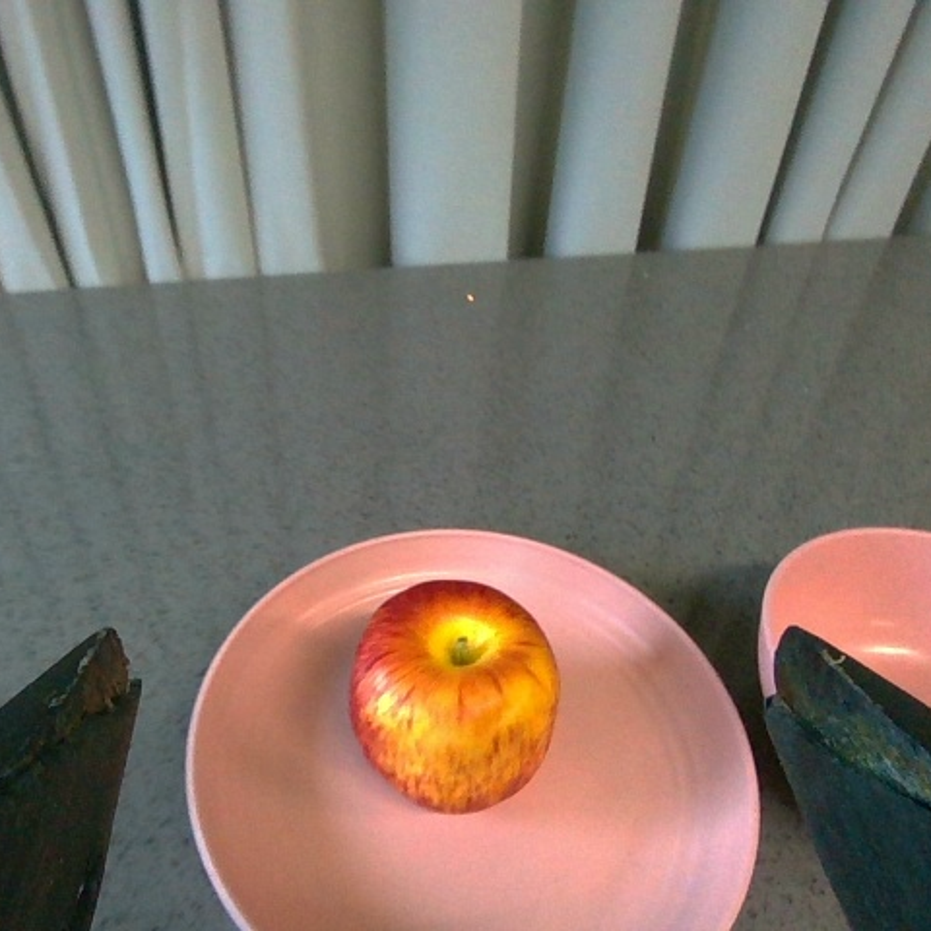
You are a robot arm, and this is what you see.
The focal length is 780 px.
Is the plate at 631,833 less than 40 centimetres from the gripper's fingertips? Answer in JSON. Answer: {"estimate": true}
What lateral and vertical jog brings the TCP onto the line toward the apple in cm? Answer in JSON. Use signs: + is right and down. Answer: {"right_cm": 2, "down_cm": 10}
How far do the fingertips need to slide left or right to match up with the bowl at 895,596 in cm? Answer in JSON. Use signs: + is right. Answer: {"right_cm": 20}
What advance is still needed to bring the fingertips level with the apple in cm? Answer in JSON. Answer: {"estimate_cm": 10}
Tool tip moves 6.6 centimetres along its heading. Still short of the bowl at 895,596 afterwards? Answer in JSON. Answer: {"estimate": true}
